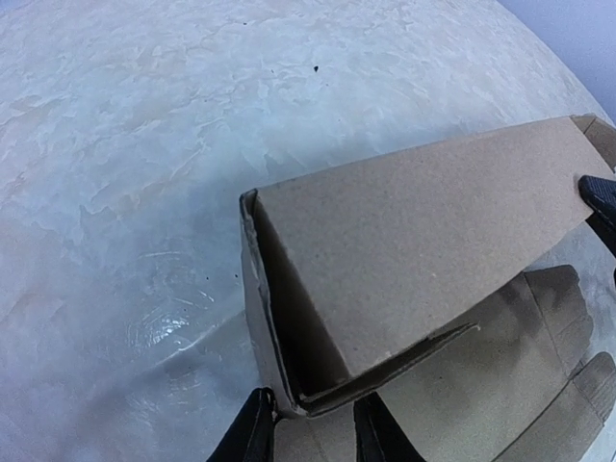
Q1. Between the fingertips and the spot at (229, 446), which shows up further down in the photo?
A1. the spot at (229, 446)

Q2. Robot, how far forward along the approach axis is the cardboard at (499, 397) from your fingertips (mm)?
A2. 40

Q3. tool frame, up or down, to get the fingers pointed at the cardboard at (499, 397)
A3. down

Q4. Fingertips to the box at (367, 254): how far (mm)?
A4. 51

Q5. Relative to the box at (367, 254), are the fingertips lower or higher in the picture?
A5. lower

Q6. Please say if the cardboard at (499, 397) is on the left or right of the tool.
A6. right

